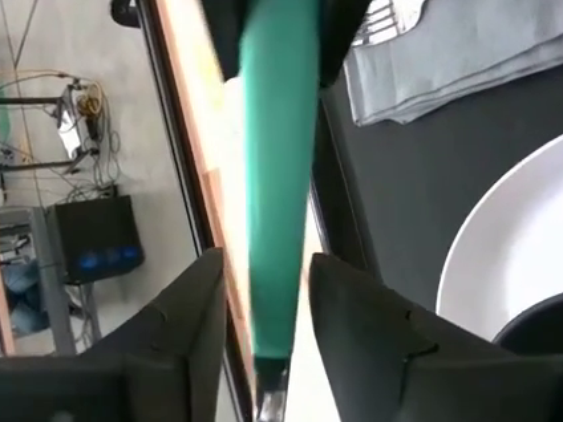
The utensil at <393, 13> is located 23.7 cm from the end effector's fingertips.
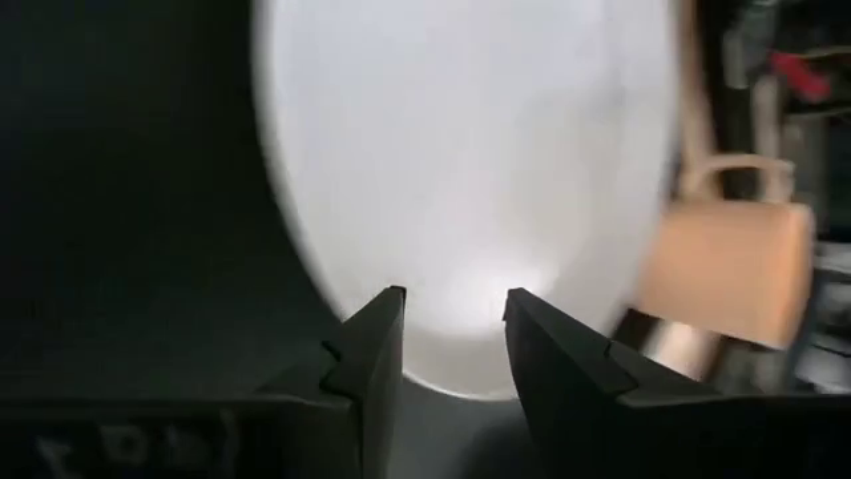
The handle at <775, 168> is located 28.0 cm from the end effector's fingertips.
